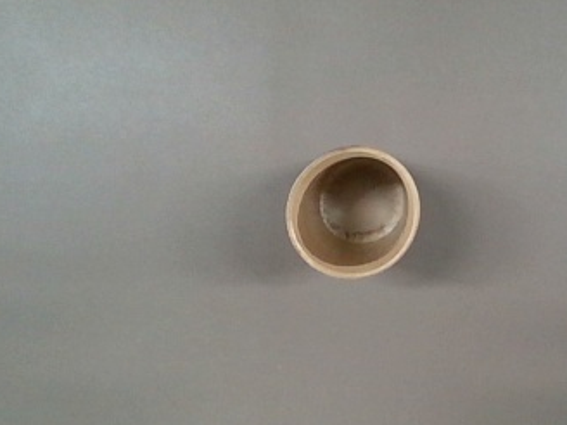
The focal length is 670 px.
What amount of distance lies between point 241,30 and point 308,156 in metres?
0.109

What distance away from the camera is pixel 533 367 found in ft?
1.692

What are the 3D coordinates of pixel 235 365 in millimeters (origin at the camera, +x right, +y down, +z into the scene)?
(-38, 126, 554)

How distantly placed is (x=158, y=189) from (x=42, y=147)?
0.097 m

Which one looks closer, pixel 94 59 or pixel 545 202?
pixel 545 202

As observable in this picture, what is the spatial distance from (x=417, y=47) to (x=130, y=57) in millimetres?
222

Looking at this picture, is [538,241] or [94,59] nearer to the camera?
[538,241]

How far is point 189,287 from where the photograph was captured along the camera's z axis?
555mm

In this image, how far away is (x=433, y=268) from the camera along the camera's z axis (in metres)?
0.522

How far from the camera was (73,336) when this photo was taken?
574 mm

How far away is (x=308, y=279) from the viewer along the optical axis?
0.539 m

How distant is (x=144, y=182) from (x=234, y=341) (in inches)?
5.75

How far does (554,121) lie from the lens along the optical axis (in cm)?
49.9

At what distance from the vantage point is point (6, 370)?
586mm

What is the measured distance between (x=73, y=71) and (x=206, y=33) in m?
0.109

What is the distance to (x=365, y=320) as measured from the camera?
0.535 meters

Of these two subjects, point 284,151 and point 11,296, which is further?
point 11,296

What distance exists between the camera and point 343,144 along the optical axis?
0.527 m

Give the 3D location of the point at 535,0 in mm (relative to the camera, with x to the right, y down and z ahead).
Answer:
(191, -161, 494)

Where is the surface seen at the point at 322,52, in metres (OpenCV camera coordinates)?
(0.031, -0.122, 0.523)

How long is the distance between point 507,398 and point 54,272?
1.258 feet
